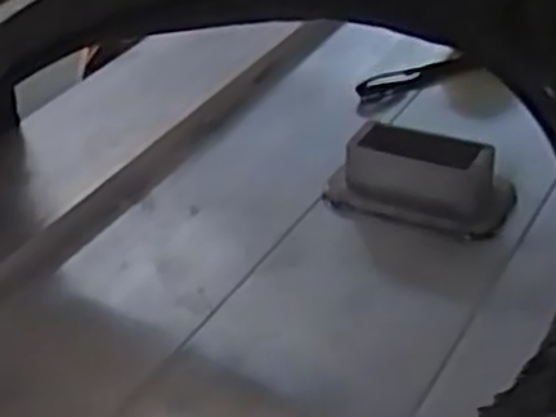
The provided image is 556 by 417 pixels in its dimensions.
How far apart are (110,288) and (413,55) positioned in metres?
0.293

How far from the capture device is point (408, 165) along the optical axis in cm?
50.6

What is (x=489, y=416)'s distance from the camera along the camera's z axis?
224mm

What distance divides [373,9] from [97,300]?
0.646ft

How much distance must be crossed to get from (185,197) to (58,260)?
8.6 centimetres

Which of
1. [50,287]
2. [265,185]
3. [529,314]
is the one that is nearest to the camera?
[529,314]

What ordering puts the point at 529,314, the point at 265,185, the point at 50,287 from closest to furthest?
the point at 529,314 < the point at 50,287 < the point at 265,185

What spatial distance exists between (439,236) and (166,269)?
143 millimetres

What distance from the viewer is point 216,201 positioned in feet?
1.703

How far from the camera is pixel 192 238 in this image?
49.5 centimetres

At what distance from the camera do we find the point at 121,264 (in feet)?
1.565

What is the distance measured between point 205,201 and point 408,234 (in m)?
0.117

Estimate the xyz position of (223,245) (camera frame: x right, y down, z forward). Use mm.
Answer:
(-30, 20, 489)

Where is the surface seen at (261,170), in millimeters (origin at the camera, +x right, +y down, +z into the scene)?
(-10, -22, 548)

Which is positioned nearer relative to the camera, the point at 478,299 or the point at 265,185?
the point at 478,299

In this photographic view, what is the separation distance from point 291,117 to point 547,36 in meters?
0.284

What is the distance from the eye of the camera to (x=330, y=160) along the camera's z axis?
0.546 meters

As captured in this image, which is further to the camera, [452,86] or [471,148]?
[452,86]

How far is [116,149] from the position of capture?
544mm

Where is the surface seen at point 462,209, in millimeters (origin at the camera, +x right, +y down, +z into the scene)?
(96, 1, 486)

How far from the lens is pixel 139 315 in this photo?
1.482ft

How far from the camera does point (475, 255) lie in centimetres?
46.5

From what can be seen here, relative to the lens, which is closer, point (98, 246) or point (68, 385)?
point (68, 385)
